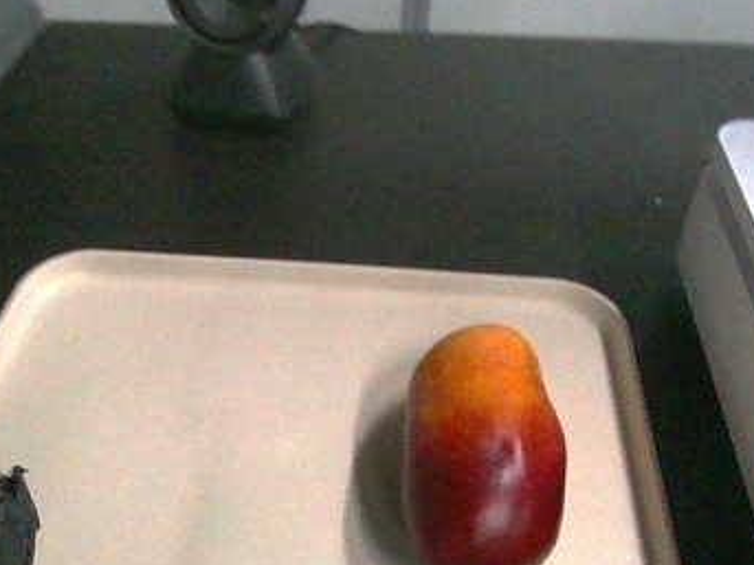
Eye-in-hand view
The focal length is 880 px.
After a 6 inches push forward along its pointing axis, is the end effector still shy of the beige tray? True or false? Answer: True
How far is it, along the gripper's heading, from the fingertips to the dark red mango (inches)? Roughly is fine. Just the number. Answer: 6
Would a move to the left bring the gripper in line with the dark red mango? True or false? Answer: False
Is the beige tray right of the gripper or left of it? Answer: left
